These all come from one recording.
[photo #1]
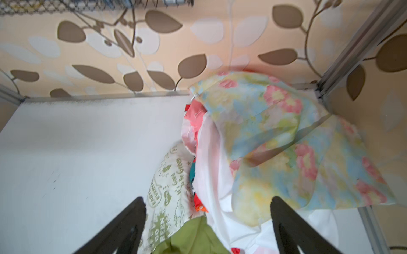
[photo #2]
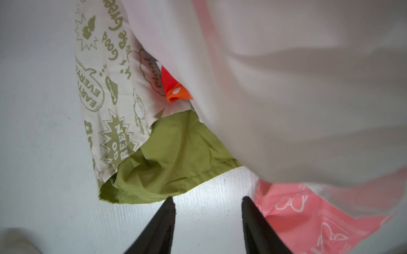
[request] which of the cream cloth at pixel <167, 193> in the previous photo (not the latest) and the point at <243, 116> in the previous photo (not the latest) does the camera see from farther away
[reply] cream cloth at pixel <167, 193> in the previous photo (not the latest)
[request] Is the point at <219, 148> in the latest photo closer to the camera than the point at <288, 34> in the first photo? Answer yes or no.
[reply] Yes
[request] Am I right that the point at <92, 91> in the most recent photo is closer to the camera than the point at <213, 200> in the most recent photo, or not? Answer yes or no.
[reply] Yes
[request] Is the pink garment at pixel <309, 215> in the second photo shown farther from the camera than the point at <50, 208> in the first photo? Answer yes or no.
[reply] No
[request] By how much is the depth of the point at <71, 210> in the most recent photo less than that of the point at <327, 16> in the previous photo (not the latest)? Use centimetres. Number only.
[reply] 8
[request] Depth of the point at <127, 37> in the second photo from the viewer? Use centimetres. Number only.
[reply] 13
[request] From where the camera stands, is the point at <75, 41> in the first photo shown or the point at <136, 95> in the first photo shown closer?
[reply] point at <75, 41> in the first photo shown
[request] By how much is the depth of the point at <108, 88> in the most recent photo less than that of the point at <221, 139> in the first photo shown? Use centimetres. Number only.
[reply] 7
